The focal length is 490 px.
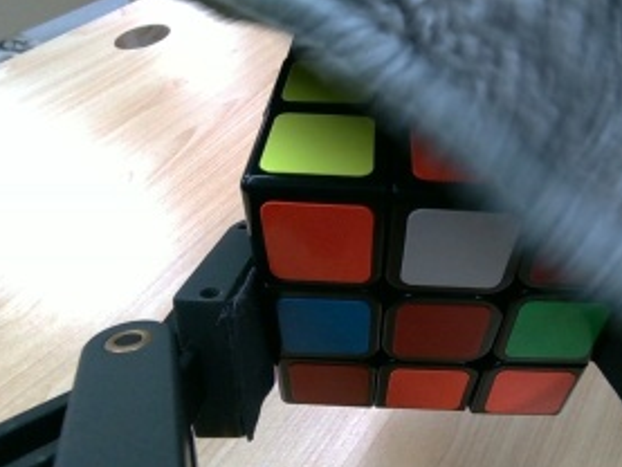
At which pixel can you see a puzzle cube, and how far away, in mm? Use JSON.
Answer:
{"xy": [412, 295], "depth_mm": 80}

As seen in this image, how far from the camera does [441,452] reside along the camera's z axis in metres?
0.157

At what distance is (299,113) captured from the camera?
0.080 meters

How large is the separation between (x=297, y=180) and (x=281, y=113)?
0.62 inches

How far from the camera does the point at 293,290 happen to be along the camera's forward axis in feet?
0.274

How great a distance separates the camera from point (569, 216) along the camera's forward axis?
62 millimetres

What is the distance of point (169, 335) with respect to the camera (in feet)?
0.243

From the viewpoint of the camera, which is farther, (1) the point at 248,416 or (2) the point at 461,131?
(1) the point at 248,416

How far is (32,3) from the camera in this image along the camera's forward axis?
1.395 meters

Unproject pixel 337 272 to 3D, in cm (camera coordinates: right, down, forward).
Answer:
(0.5, 0.6, 7.9)

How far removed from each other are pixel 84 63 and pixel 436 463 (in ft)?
1.367

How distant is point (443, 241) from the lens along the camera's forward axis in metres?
0.072

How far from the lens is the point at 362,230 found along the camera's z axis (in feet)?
0.241

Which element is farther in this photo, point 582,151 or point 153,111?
point 153,111

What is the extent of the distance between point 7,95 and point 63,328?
266 mm

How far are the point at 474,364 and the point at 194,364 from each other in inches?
1.97

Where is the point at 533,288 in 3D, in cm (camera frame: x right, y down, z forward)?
(3.7, 0.9, 7.6)
